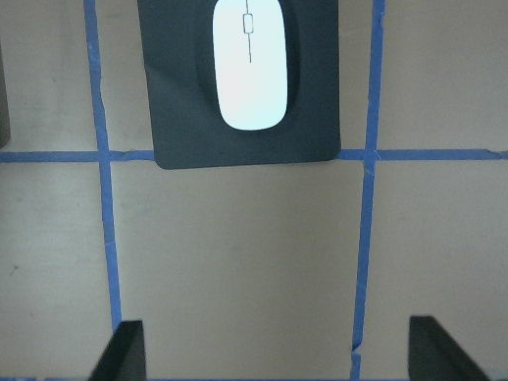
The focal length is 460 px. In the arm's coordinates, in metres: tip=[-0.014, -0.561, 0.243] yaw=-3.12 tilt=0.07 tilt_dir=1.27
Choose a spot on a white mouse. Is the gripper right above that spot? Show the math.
White mouse: pixel (248, 23)
Where the gripper would land: (259, 179)
Gap right in the image ≈ -0.007 m
Gap up in the image ≈ 0.133 m
Image right, in the arm's axes = (cos(yaw), sin(yaw)) = (cos(-3.12), sin(-3.12)) = (-1.000, -0.022)
Image up, in the arm's axes = (-sin(yaw), cos(yaw)) = (0.022, -1.000)
Move = gap right · image right + gap up · image up = -0.007 · (-1.000, -0.022) + 0.133 · (0.022, -1.000) = (0.010, -0.133) m
New position = tip + move = (-0.014, -0.561) + (0.010, -0.133) = (-0.004, -0.694) m
Length of the move = √(0.010² + (-0.133)²) = 0.133 m
Lined up (within 0.02 m)? 0.133 ≥ 0.02, so no
